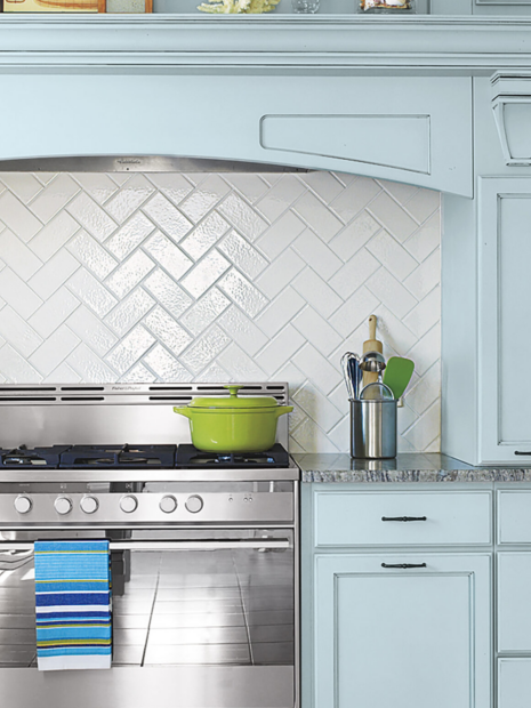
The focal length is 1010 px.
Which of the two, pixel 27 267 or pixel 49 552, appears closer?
pixel 49 552

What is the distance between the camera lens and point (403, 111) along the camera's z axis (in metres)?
2.82

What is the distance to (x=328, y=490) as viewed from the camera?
8.96ft

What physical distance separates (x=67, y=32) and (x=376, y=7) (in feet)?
2.77

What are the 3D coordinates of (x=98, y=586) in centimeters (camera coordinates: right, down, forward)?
(-44, 61, 265)

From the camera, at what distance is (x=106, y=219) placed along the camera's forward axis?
3250 mm

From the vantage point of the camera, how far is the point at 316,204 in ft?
10.8

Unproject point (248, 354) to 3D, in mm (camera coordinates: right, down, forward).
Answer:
(-56, 2, 3263)

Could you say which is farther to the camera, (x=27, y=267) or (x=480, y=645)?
(x=27, y=267)

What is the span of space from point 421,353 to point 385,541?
78cm

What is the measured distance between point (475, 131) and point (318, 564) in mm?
1273

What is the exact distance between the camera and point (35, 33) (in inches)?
105

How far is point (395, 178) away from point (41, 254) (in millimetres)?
1167

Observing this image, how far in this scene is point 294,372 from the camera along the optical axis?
129 inches

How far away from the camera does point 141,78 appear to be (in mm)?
2767

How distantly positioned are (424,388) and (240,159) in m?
1.00

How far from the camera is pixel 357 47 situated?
2.71m

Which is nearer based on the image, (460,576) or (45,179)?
(460,576)

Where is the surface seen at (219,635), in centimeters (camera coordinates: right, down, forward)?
(-12, 76, 273)

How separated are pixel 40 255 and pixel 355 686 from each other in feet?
5.36

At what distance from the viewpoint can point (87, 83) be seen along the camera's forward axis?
2.76 metres
